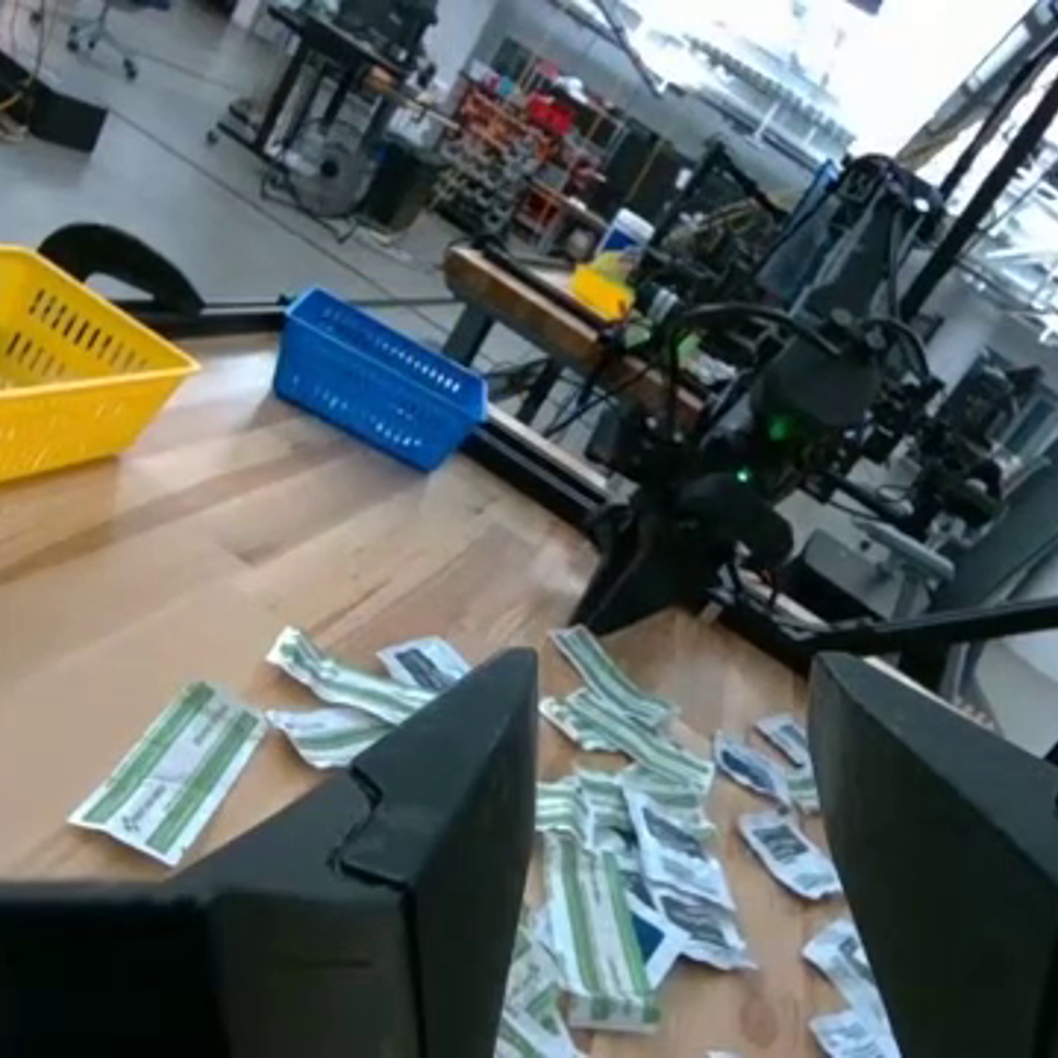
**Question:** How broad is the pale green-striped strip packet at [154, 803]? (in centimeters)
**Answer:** 3.4 cm

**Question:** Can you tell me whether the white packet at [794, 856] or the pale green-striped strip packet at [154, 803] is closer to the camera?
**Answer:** the pale green-striped strip packet

